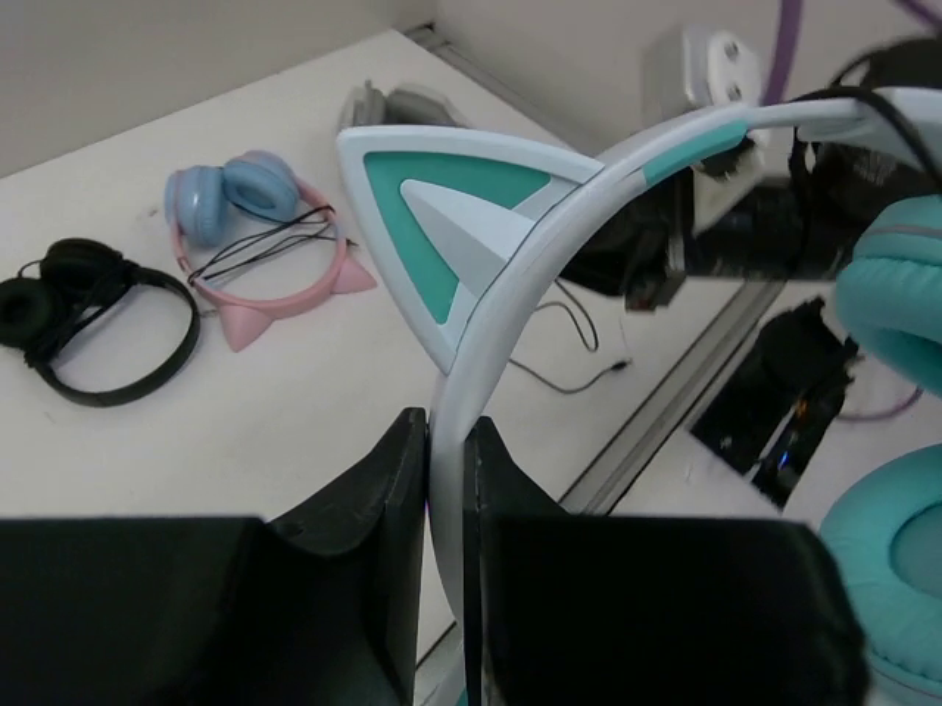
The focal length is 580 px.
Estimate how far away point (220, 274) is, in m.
0.622
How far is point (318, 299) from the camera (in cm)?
61.8
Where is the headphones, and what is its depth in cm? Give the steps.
Location: (86, 275)
Endpoints: (60, 393), (124, 259)
Size in the image = sqrt((124 - 60)^2 + (393 - 259)^2) = 148 px
True size ≈ 14.2 cm
Depth = focal length * true size / size in the image = 580 * 14.2 / 148 = 55.6 cm
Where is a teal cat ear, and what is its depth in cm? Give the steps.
Location: (446, 199)
Endpoints: (343, 132), (510, 258)
Size in the image = sqrt((510 - 343)^2 + (258 - 132)^2) = 209 px
True size ≈ 3.9 cm
Depth = focal length * true size / size in the image = 580 * 3.9 / 209 = 10.8 cm
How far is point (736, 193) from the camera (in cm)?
26.7
